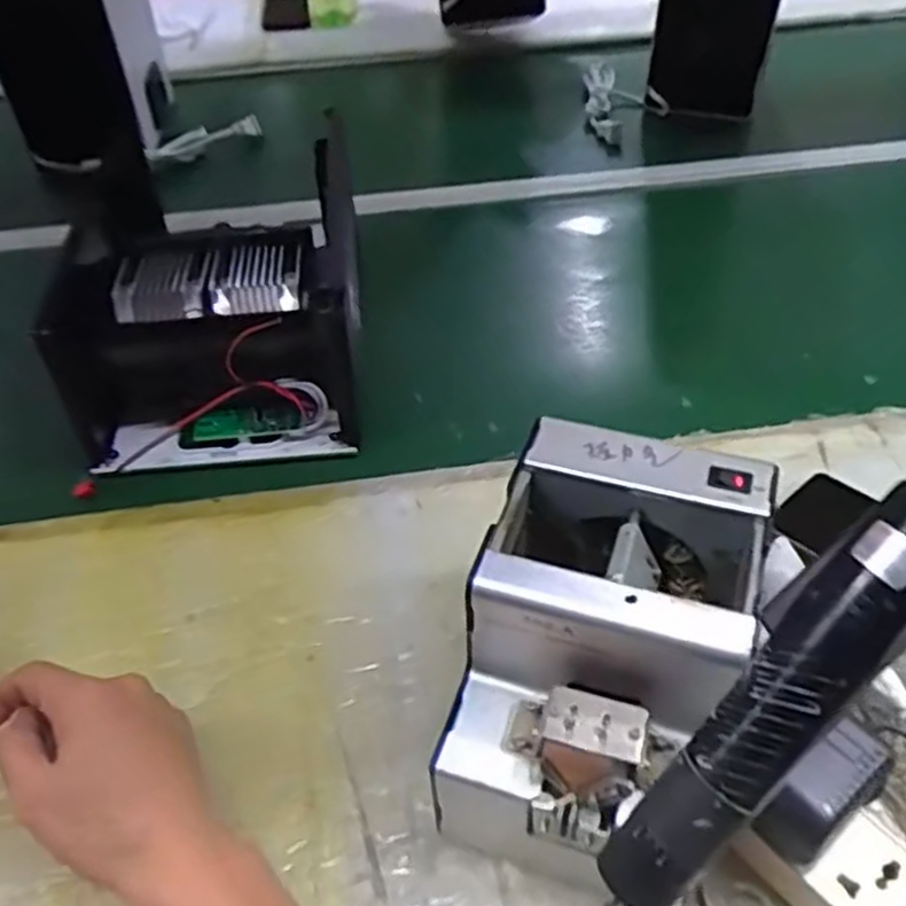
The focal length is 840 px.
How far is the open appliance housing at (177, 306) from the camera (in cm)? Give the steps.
Edges: (329, 112), (326, 457)
Physical size ≈ 27.7 cm
Size in pixels = √((329 − 326)² + (457 − 112)²) = 345 px
Depth = focal length × physical size ÷ size in pixels = 840 × 27.7 ÷ 345 = 67.4 cm
